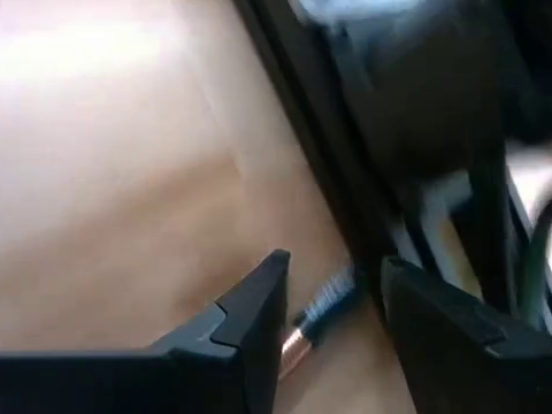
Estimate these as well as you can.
In three-dimensional space, how far apart are the point at x=168, y=102 and the point at x=204, y=97? Measure in cm. Just the number.
=> 1.0
In three-dimensional space, how far apart are the point at x=109, y=39 and the point at x=138, y=29? Measure in cm. Just the number.
=> 0.8
In three-dimensional space, how far apart are the point at x=500, y=51 and the point at x=462, y=142? Measure in cm. Just the number.
=> 3.7
Where along the depth axis is the point at x=138, y=29, counting from the camera? Measure in cm. Just the number.
=> 10.0
What depth does the camera see the point at x=204, y=97 at? Measure in cm. Just the number.
=> 10.6
Which is the far one, the point at x=168, y=102 or the point at x=500, y=51?
=> point at x=168, y=102
Estimate depth: the point at x=179, y=268. Measure in cm. Just the number.
=> 9.7
